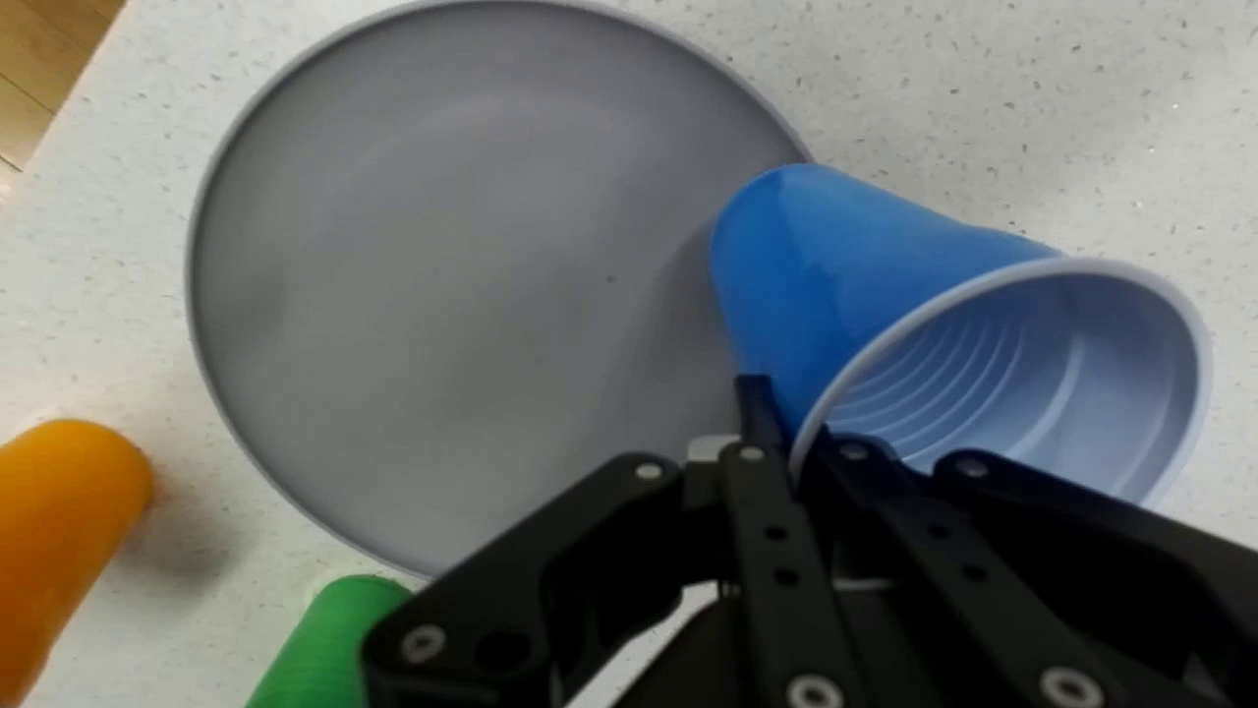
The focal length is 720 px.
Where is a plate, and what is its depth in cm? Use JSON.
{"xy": [478, 170], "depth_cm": 26.8}
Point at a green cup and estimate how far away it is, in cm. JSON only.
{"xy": [338, 616], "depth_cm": 34.1}
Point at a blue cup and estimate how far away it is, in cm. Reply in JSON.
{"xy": [941, 337], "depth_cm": 19.8}
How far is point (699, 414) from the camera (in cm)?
31.3
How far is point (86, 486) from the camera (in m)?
0.294
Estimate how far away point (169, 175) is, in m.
0.271
